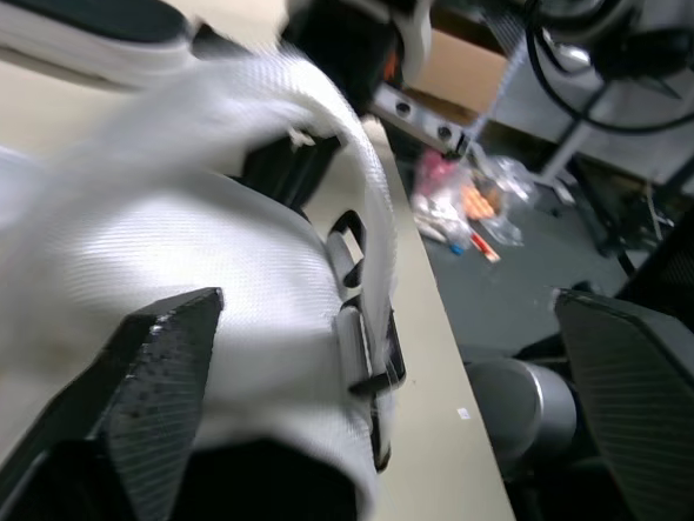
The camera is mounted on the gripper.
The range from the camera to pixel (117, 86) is 276 millimeters.
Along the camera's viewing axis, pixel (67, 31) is 254 millimeters out.
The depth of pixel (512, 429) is 343 millimeters.
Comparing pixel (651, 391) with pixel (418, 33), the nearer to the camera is pixel (651, 391).
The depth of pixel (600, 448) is 82 millimeters.
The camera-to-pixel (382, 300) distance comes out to 111 millimeters.
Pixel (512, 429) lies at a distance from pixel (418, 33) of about 287 millimeters.
